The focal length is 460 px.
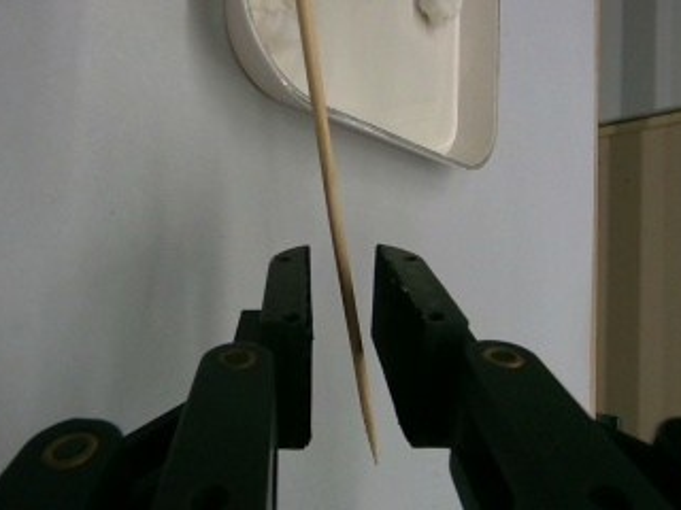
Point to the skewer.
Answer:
(328,181)

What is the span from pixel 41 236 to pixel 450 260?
0.180 m

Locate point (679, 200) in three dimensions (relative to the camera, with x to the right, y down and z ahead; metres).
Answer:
(0.704, -0.113, 1.017)

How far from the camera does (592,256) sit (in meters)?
0.406

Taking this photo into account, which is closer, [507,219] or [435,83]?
[435,83]

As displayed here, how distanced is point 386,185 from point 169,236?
101 millimetres

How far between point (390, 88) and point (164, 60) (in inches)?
3.92

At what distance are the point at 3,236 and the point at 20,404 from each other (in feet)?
0.121

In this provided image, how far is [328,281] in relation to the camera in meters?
0.168

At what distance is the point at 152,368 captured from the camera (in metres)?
0.118

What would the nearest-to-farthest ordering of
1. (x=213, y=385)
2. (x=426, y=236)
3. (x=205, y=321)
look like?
1. (x=213, y=385)
2. (x=205, y=321)
3. (x=426, y=236)

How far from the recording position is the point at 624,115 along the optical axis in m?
1.078

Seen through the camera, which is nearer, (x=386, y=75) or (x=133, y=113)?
(x=133, y=113)

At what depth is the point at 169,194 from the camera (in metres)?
0.122

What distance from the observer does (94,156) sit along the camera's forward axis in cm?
10.7

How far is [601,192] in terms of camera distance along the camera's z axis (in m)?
1.115

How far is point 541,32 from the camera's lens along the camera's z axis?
12.80 inches

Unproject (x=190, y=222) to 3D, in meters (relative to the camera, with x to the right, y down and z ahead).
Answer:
(-0.042, -0.009, 0.127)
